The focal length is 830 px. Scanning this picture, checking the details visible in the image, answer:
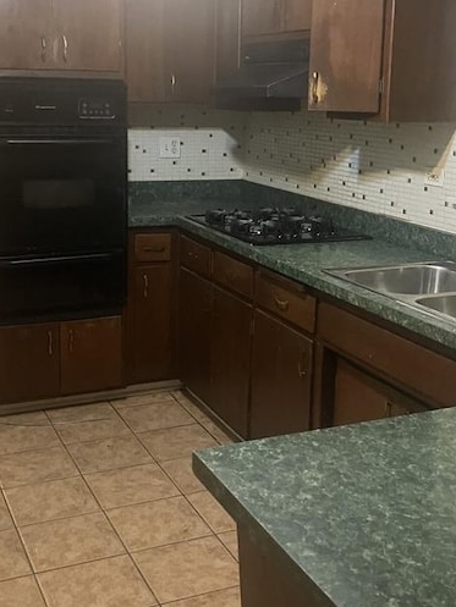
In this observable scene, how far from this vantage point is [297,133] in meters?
4.08

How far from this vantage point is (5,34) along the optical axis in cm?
351

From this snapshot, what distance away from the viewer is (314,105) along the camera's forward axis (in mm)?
3177

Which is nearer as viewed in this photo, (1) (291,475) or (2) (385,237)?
(1) (291,475)

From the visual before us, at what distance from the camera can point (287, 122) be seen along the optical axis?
13.6ft

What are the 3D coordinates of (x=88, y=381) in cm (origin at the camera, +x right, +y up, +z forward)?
(-68, -38, 405)

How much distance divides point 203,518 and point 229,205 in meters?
1.90

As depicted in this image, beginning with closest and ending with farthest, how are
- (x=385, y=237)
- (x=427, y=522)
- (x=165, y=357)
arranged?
(x=427, y=522) < (x=385, y=237) < (x=165, y=357)

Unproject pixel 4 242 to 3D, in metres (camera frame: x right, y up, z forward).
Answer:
(-1.00, 0.27, 3.69)

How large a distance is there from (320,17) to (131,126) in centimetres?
152

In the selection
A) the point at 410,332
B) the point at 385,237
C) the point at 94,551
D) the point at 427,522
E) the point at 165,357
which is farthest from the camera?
the point at 165,357

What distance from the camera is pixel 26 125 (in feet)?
11.8

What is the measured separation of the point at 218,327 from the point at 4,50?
152 centimetres

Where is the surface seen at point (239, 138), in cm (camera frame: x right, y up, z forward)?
(6, 92, 457)

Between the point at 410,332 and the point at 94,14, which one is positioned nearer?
the point at 410,332

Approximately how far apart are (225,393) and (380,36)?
1694mm

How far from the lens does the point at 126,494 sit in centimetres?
324

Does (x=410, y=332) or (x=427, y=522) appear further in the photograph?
(x=410, y=332)

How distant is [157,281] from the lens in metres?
4.06

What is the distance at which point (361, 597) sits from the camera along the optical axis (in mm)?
1046

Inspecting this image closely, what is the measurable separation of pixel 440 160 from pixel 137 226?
1510 mm

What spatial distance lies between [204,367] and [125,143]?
1105 mm

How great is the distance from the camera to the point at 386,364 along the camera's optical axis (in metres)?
2.51
